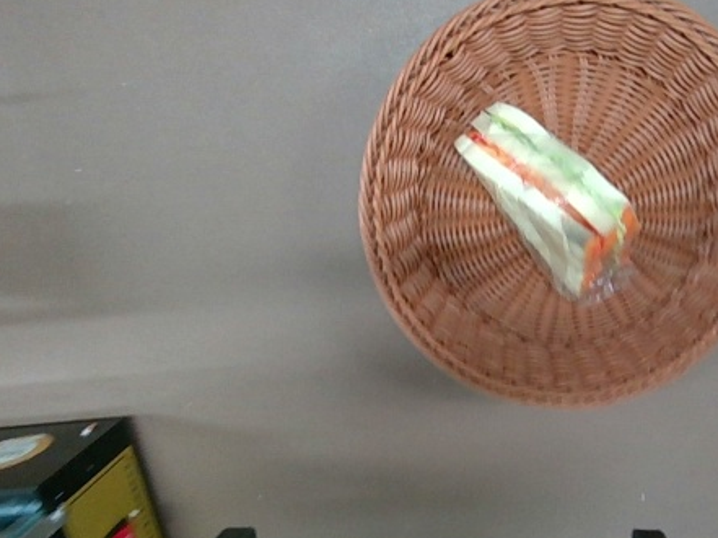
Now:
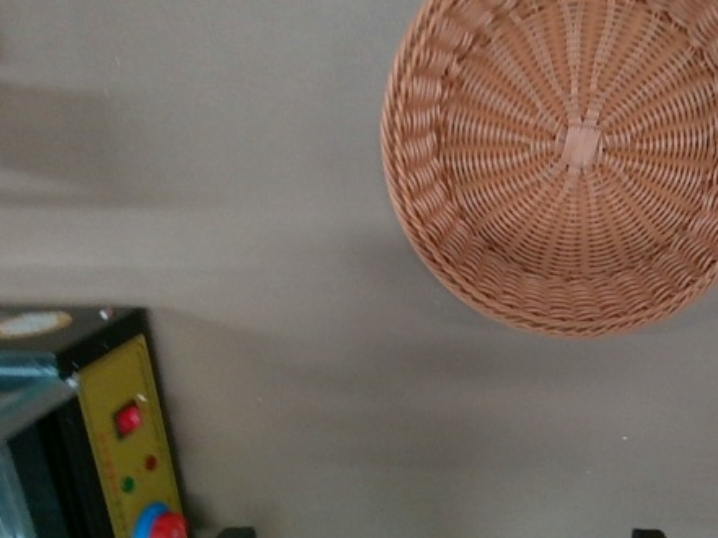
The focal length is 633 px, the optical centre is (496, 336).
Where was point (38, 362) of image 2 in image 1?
[19, 499]
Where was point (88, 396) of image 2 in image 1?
[76, 526]
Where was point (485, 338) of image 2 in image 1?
[488, 411]
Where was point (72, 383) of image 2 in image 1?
[57, 516]
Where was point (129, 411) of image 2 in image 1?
[121, 531]
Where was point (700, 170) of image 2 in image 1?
[693, 221]
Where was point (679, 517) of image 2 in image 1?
out of view
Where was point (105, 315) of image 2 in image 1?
[87, 433]
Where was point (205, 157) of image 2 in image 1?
[178, 257]
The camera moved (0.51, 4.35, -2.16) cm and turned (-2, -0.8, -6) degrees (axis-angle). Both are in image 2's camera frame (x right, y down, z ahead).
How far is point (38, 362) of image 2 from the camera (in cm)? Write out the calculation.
Match in image 1: (19, 499)
Lens distortion: small
With the camera's turn undone = (19, 499) rotated by (2, 0.8, 6) degrees = (23, 425)
Shift in y = 425 - 362 = 63 px
Pixels from centre = 425 - 336 = 89 px
Depth = (focal length × move down - pixels from centre × move ahead) / shift = (633 × 4.35 - 89 × (-2.16)) / 63 = (2753.55 - (-192.24)) / 63 = 2945.79 / 63 = 46.8 cm
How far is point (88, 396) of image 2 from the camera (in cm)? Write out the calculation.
Match in image 1: (76, 526)
Lens distortion: small
With the camera's turn undone = (76, 526) rotated by (2, 0.8, 6) degrees = (76, 457)
Shift in y = 457 - 396 = 61 px
Pixels from centre = 457 - 336 = 121 px
Depth = (focal length × move down - pixels from centre × move ahead) / shift = (633 × 4.35 - 121 × (-2.16)) / 61 = (2753.55 - (-261.36)) / 61 = 3014.91 / 61 = 49.4 cm
